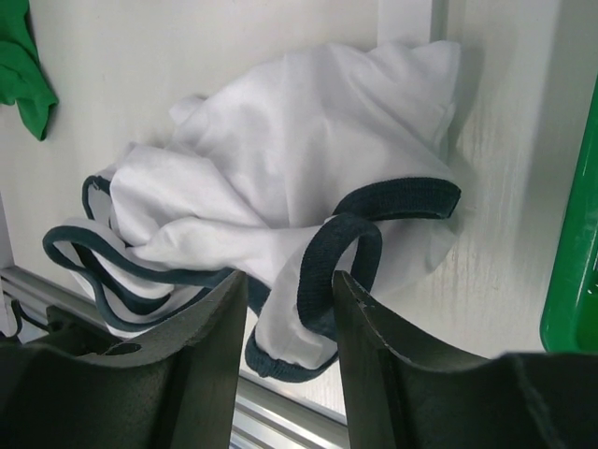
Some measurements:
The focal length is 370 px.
Operator: How far to the side of the end effector does the green tray at (x=570, y=318) lie?
Options: right by 106 millimeters | left by 106 millimeters
Robot: right by 106 millimeters
